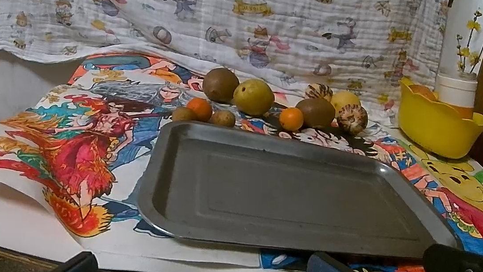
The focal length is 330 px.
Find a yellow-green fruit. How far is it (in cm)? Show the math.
Location: (255, 99)
Edge pixels: (239, 85), (268, 109)
Size in pixels = sqrt((268 - 239)**2 + (109 - 85)**2) = 38 px
Actual size ~ 5.5 cm
Depth = focal length * actual size / size in pixels = 330 * 5.5 / 38 = 47.8 cm
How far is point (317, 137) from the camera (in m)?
0.456
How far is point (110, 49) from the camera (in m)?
0.566
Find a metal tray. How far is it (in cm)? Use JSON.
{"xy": [213, 182], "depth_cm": 29.8}
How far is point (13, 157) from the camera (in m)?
0.229
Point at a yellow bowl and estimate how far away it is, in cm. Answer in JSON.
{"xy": [434, 125], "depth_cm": 46.7}
